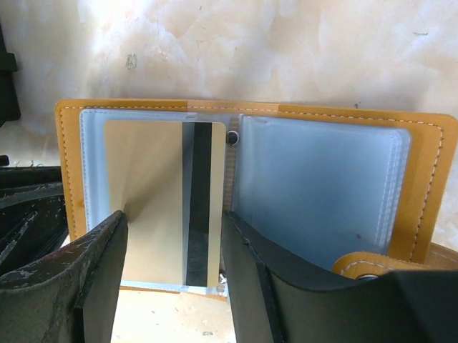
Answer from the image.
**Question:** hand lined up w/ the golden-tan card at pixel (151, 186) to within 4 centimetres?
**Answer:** Yes

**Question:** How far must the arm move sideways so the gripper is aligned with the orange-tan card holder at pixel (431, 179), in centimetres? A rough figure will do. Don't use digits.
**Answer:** Right nine centimetres

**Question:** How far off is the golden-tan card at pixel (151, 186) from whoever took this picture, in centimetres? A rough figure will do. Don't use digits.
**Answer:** Fourteen centimetres

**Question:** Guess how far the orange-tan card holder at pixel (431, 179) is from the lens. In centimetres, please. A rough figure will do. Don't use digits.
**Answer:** Eleven centimetres

